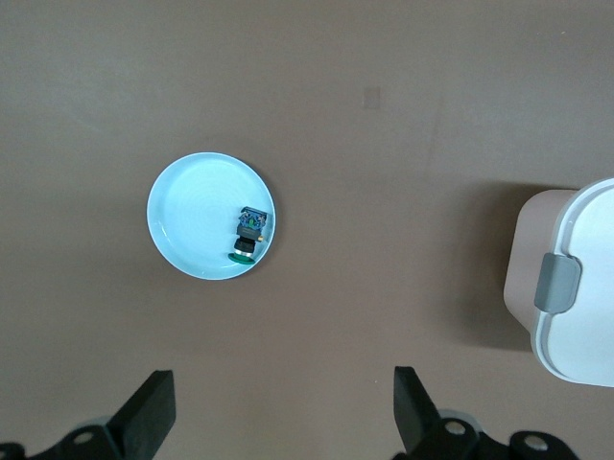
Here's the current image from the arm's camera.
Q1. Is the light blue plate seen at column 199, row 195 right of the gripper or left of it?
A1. Left for the light blue plate.

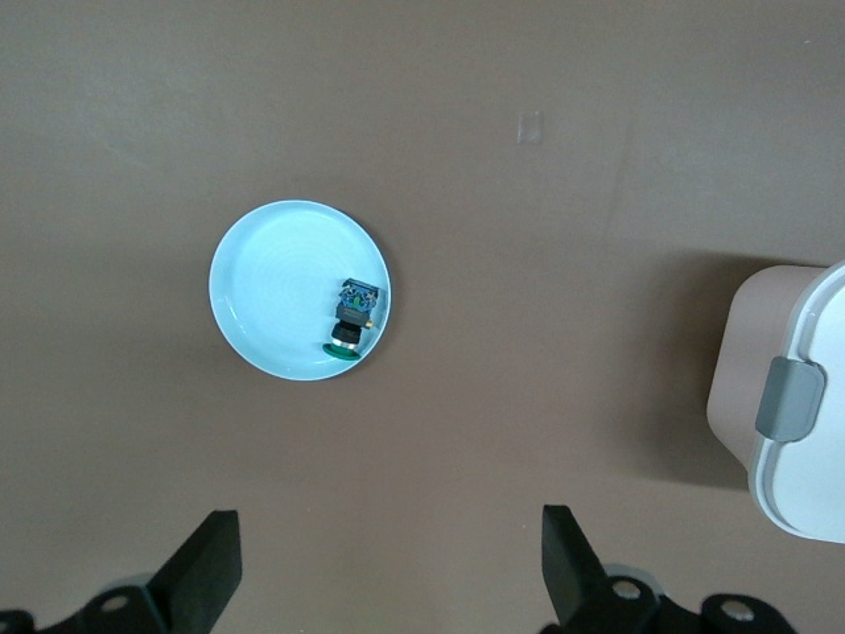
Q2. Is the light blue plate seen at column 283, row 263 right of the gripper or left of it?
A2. Left for the light blue plate.

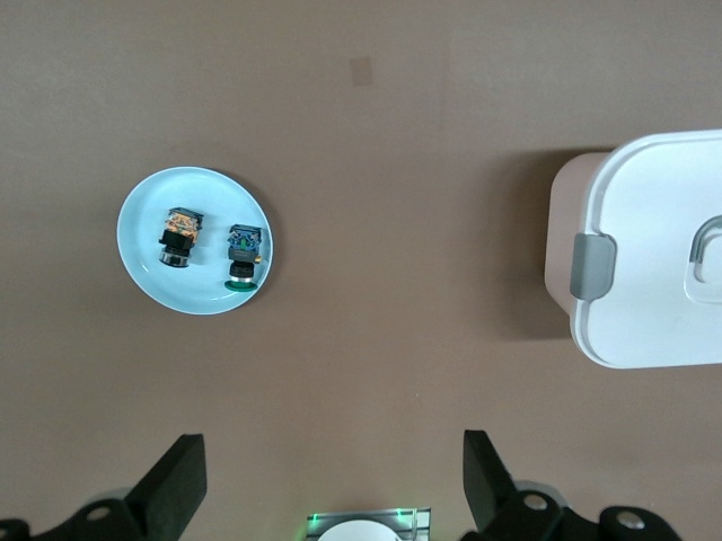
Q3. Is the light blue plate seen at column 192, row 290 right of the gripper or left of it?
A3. Left for the light blue plate.

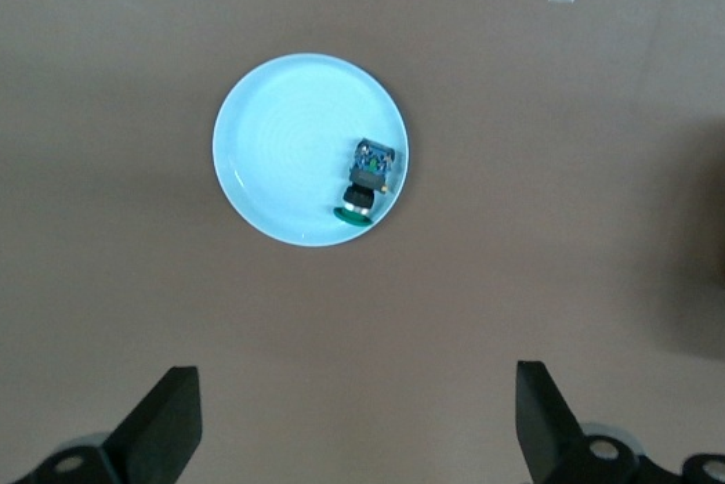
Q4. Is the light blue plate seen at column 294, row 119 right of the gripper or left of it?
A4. Left for the light blue plate.

